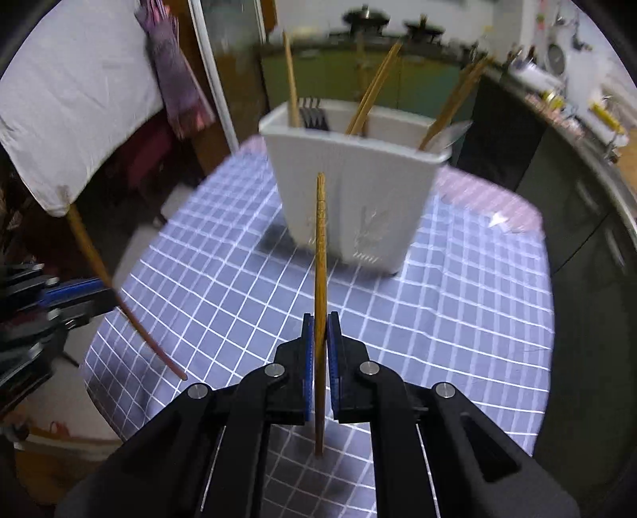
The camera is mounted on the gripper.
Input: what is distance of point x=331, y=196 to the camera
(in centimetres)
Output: About 21 cm.
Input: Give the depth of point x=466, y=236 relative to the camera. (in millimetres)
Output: About 291 mm.
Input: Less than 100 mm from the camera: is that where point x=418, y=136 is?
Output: No.
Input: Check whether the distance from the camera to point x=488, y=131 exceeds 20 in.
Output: Yes.
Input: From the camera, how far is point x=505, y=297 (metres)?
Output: About 0.24 m.
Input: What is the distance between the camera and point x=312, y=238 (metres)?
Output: About 0.27 m.
